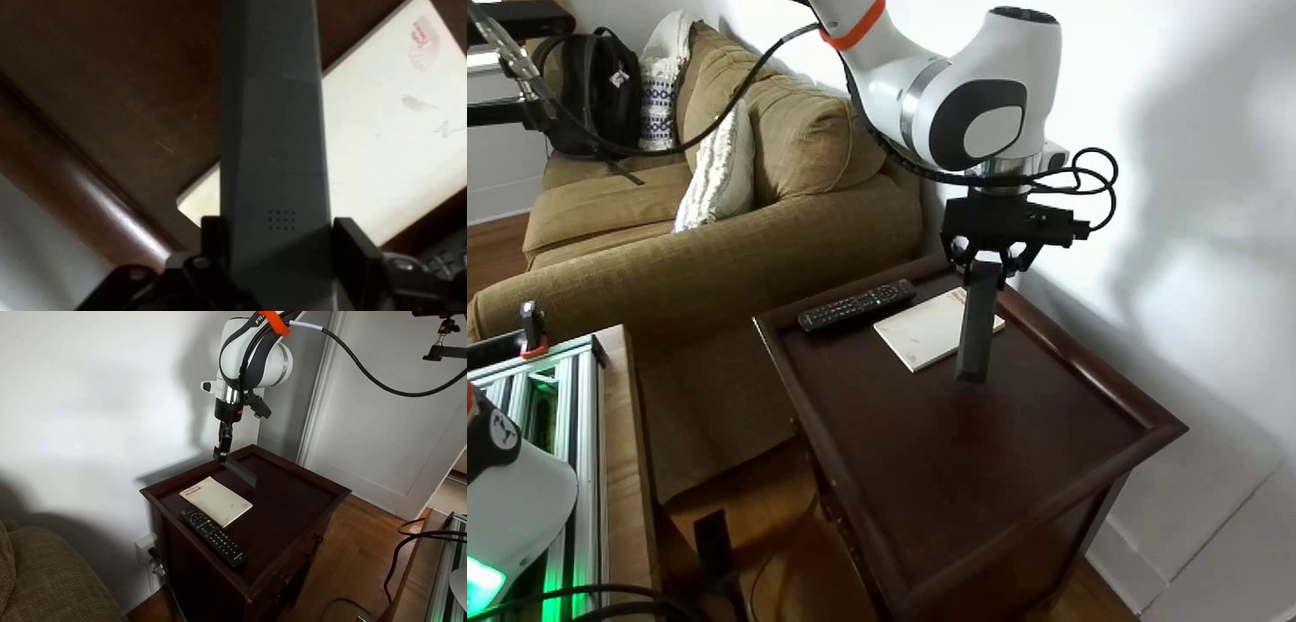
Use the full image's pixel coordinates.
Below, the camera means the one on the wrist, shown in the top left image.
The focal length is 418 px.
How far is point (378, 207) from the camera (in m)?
0.288
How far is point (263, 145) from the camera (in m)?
0.163
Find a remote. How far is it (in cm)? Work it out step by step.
Location: (281, 128)
Endpoints: (220, 162), (326, 154)
Apparent span = sqrt((326 - 220)^2 + (162 - 154)^2) = 106 px
True span ≈ 4.2 cm
Distance = focal length * true span / apparent span = 418 * 4.2 / 106 = 16.6 cm
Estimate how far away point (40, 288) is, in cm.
36.5
